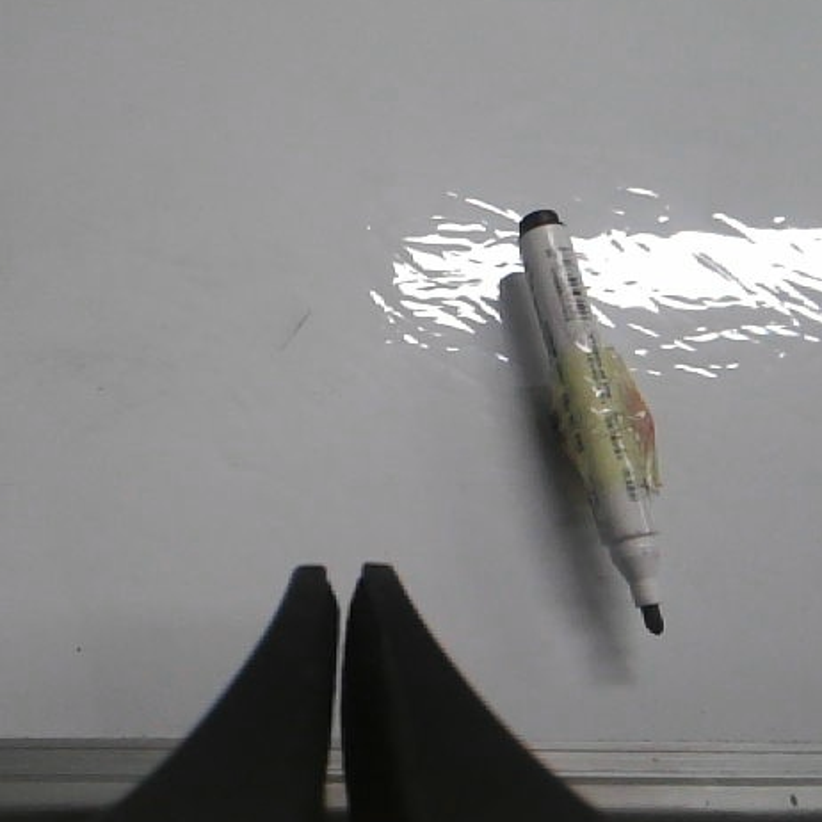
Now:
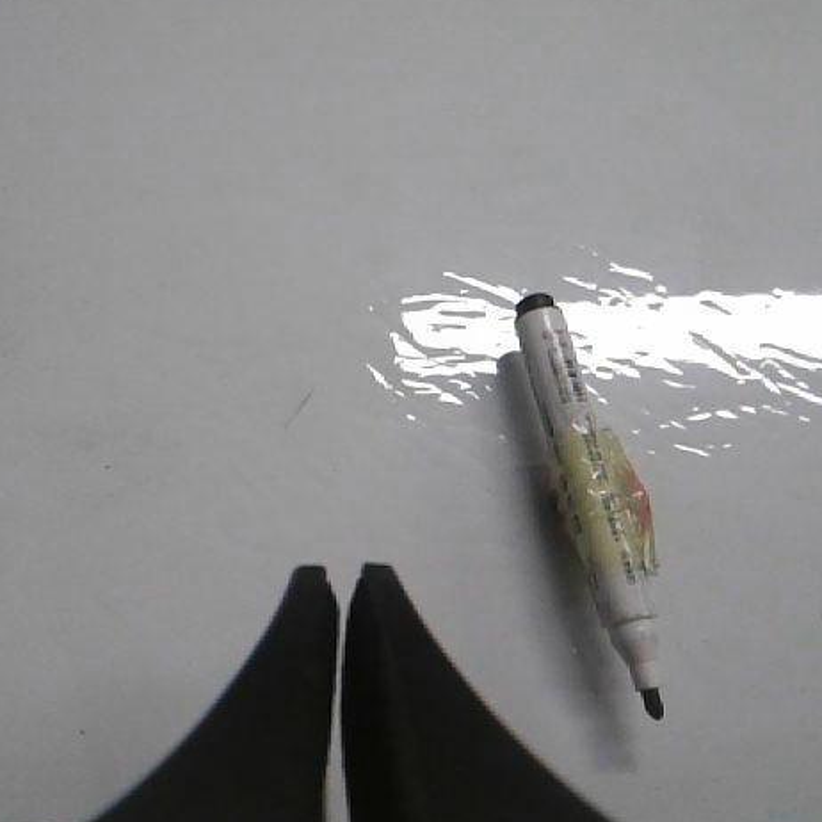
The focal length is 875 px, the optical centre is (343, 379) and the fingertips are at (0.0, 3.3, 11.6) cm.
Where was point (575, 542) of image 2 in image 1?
[576, 461]
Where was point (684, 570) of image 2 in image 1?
[686, 488]
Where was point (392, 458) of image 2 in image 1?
[390, 380]
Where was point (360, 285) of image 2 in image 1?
[358, 205]
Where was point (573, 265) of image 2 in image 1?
[577, 186]
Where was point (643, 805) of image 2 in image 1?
[641, 717]
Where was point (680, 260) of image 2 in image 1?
[685, 183]
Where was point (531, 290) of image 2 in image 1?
[534, 207]
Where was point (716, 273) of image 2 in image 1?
[722, 196]
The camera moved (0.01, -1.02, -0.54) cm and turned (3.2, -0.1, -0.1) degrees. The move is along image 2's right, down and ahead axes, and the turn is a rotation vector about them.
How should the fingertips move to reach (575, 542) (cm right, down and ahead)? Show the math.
Same point in image 1: (576, 461)
Lens distortion: small
Corrected for the turn = (576, 461) rotated by (-3.2, 0.1, 0.1) degrees = (579, 511)
Parallax in y = 511 - 542 = -31 px
Pixels from centre = 511 - 379 = 132 px
Depth = (focal length * move down - pixels from centre * move ahead) / parallax = (875 * (-1.02) - 132 * (-0.54)) / (-31) = (-892.5 - (-71.28)) / (-31) = -821.22 / (-31) = 26.5 cm
Right of the camera = (x - centre x) * depth / focal length = (575 - 343) * 26.5 / 875 = 7.0 cm
Down from the camera = (y - centre y) * depth / focal length = (542 - 379) * 26.5 / 875 = 4.9 cm
From the fingertips = (right, down, depth) - fingertips = (7.0, 4.9, 26.5) - (0.0, 3.3, 11.6) = (7.0, 1.6, 14.9) cm
Between the fingers? no
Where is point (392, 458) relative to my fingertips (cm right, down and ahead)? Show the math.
Same point in image 1: (390, 380)
Lens distortion: small
Corrected for the turn = (390, 380) rotated by (-3.2, 0.1, 0.1) degrees = (392, 429)
Parallax in y = 429 - 458 = -29 px
Pixels from centre = 429 - 379 = 50 px
Depth = (focal length * move down - pixels from centre * move ahead) / parallax = (875 * (-1.02) - 50 * (-0.54)) / (-29) = (-892.5 - (-27)) / (-29) = -865.5 / (-29) = 29.8 cm
Right of the camera = (x - centre x) * depth / focal length = (392 - 343) * 29.8 / 875 = 1.7 cm
Down from the camera = (y - centre y) * depth / focal length = (458 - 379) * 29.8 / 875 = 2.7 cm
From the fingertips = (right, down, depth) - fingertips = (1.7, 2.7, 29.8) - (0.0, 3.3, 11.6) = (1.7, -0.6, 18.2) cm
Between the fingers? no
